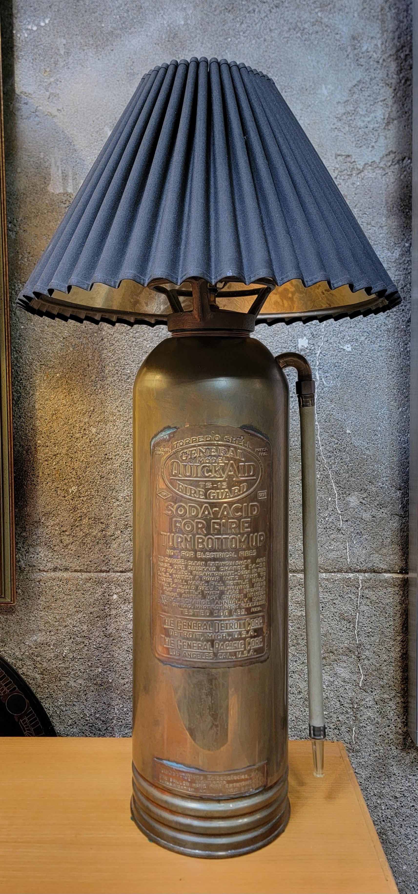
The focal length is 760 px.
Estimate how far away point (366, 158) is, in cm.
119.8
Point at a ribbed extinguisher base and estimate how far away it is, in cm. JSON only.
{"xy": [210, 819], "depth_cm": 86.8}
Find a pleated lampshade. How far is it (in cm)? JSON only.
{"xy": [208, 211], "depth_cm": 73.7}
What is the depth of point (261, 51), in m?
1.193
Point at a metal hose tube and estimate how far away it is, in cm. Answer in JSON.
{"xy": [312, 556], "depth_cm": 100.4}
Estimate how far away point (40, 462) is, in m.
1.245
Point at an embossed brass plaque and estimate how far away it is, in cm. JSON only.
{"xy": [211, 545], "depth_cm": 84.4}
